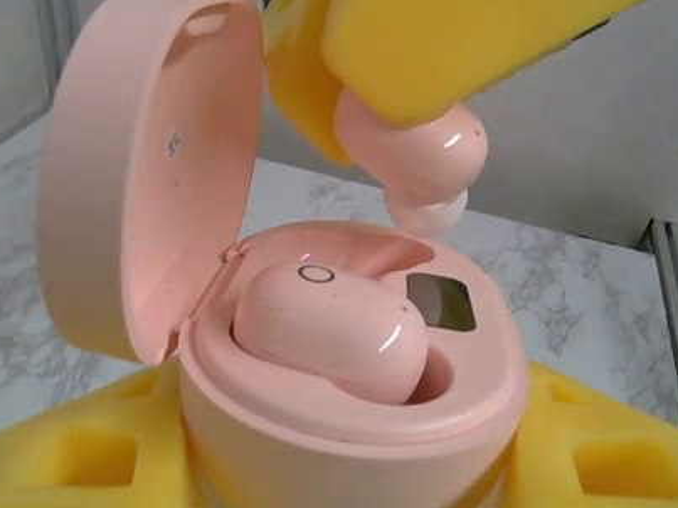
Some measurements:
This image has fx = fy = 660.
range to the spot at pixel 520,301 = 23.8 inches
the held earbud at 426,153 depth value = 3.2 inches
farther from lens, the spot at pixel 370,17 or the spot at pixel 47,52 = the spot at pixel 47,52
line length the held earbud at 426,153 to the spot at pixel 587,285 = 23.6 inches
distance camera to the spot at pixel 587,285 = 25.0 inches
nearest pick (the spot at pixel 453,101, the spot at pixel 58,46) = the spot at pixel 453,101
